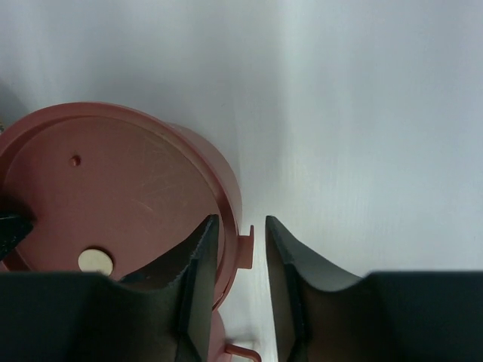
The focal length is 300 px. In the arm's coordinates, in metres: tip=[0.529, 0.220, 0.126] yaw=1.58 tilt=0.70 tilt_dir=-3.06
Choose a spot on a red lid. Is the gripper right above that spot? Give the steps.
Red lid: pixel (109, 180)
Going straight down, the gripper lands at: (249, 184)
Offset right in the image ≈ -0.073 m
Offset up in the image ≈ 0.019 m
Image right, in the arm's axes = (cos(yaw), sin(yaw)) = (cos(1.58), sin(1.58)) = (-0.009, 1.000)
Image up, in the arm's axes = (-sin(yaw), cos(yaw)) = (-1.000, -0.009)
Move = offset right × image right + offset up × image up = -0.073 × (-0.009, 1.000) + 0.019 × (-1.000, -0.009) = (-0.018, -0.073) m
Goal = tip + move = (0.529, 0.220) + (-0.018, -0.073) = (0.511, 0.147) m
Distance to move = √((-0.018)² + (-0.073)²) = 0.075 m
Lined up (within 0.02 m)? 0.075 ≥ 0.02, so no
